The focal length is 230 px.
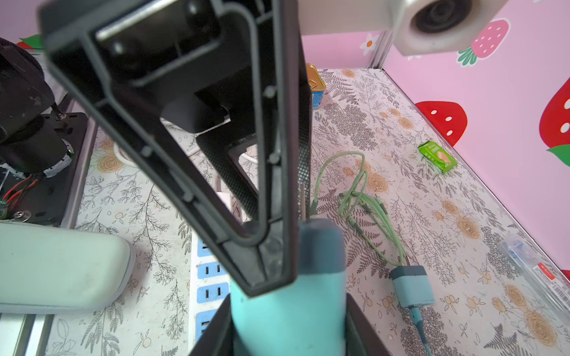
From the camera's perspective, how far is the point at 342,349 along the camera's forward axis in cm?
7.7

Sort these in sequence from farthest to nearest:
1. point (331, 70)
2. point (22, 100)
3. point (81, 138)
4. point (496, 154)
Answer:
point (331, 70) → point (496, 154) → point (81, 138) → point (22, 100)

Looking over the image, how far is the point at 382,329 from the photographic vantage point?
0.28m

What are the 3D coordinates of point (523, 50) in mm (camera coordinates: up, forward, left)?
(222, 411, -444)

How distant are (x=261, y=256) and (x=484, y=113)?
0.63 m

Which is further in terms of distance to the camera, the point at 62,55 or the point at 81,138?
the point at 81,138

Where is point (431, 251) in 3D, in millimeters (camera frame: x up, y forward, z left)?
(-111, 356, -235)

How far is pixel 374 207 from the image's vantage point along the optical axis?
0.38 metres

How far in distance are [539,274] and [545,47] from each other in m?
0.36

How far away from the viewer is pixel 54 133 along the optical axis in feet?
1.07

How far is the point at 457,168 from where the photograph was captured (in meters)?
0.48

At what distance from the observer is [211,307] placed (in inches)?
9.63

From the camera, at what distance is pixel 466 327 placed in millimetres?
298

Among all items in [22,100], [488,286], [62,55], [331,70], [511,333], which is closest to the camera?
[62,55]

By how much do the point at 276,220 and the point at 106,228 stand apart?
1.129 ft

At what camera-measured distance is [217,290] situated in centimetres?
25.5

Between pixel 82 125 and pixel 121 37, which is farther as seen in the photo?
pixel 82 125

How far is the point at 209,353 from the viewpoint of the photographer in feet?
0.21

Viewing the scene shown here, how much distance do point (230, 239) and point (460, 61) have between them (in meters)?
0.67

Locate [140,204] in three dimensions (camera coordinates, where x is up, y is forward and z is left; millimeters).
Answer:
(-36, 332, 209)

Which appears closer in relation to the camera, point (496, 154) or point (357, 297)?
point (357, 297)

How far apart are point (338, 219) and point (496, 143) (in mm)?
395

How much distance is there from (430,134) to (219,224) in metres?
0.61
